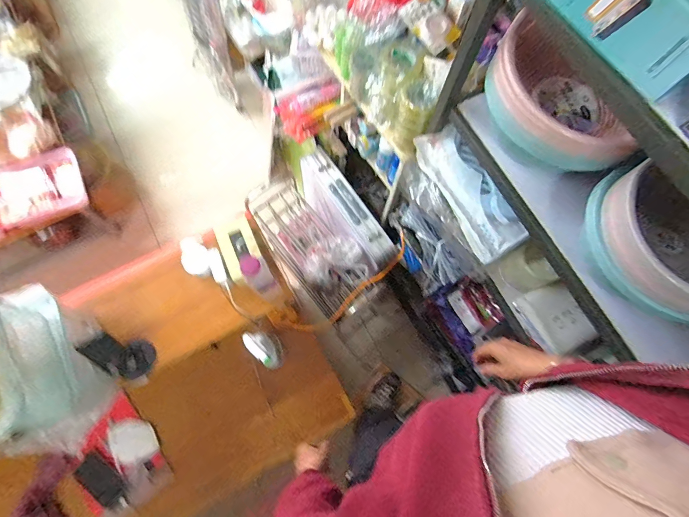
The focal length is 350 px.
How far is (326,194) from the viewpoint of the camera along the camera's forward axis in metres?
1.439

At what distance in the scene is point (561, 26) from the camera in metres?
0.502

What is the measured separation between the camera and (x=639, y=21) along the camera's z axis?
16.77 inches

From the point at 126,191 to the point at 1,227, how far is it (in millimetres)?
615

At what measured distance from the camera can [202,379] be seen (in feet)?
3.361

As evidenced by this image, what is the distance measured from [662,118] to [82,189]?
2.010m

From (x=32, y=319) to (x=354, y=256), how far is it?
949mm

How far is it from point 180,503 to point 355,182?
128.2 centimetres

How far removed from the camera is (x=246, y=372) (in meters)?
1.041

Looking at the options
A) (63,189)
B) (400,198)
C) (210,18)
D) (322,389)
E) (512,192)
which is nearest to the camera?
(512,192)

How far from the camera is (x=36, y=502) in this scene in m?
0.914

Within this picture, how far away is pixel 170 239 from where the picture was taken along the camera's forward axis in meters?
2.222

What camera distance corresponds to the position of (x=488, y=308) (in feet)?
3.897

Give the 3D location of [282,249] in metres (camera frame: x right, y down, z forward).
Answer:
(-0.280, -0.041, 1.588)

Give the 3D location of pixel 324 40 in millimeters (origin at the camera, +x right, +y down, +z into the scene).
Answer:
(-64, -714, 1144)

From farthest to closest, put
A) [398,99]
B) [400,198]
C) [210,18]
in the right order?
1. [210,18]
2. [400,198]
3. [398,99]

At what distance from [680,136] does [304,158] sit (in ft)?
3.903

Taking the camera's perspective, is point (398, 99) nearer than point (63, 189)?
Yes

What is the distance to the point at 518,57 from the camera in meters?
0.758

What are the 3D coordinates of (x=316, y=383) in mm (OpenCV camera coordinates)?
(-82, 370, 1046)

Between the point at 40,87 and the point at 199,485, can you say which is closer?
the point at 199,485

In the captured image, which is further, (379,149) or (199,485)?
(379,149)

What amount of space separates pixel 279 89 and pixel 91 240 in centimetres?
139.5
